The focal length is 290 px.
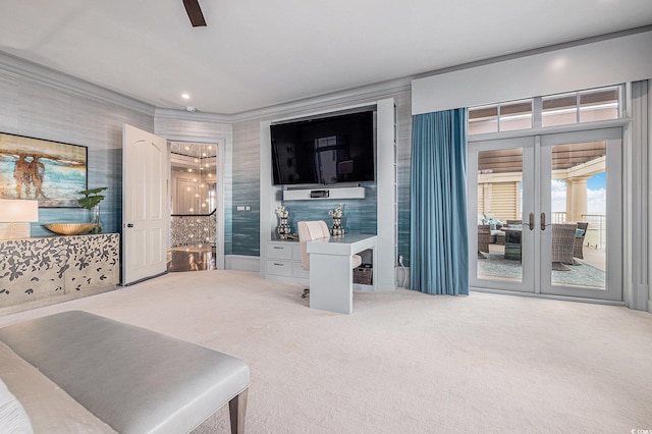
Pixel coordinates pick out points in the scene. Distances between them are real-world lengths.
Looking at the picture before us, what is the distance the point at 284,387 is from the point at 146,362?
87 centimetres

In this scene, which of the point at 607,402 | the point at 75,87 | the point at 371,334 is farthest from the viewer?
the point at 75,87

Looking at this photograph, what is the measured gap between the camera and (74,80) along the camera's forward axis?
400 cm

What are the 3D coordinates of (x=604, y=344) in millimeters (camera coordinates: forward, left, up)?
(2330, -2228, -1022)

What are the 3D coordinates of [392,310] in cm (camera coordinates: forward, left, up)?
(319, -73, -102)

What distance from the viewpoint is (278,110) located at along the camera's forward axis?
5.14 m

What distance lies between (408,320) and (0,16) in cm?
484

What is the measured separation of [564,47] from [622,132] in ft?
3.80

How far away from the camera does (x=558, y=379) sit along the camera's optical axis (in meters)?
1.86

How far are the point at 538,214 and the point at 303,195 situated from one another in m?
3.23

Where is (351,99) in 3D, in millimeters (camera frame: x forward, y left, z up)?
(4543, -405, 1834)

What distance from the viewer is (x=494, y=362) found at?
81.7 inches

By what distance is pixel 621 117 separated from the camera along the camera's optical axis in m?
3.19

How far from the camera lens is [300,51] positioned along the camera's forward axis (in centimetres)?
343

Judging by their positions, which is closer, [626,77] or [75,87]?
[626,77]

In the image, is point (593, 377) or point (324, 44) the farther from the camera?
point (324, 44)

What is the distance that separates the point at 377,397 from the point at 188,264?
5.42 m

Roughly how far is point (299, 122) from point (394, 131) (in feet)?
4.85

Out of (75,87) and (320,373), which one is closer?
(320,373)

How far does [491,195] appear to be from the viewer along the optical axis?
3.87 metres

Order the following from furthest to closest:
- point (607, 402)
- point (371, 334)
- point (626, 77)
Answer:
point (626, 77) > point (371, 334) > point (607, 402)

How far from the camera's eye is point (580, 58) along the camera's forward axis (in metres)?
3.24

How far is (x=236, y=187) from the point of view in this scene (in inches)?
219
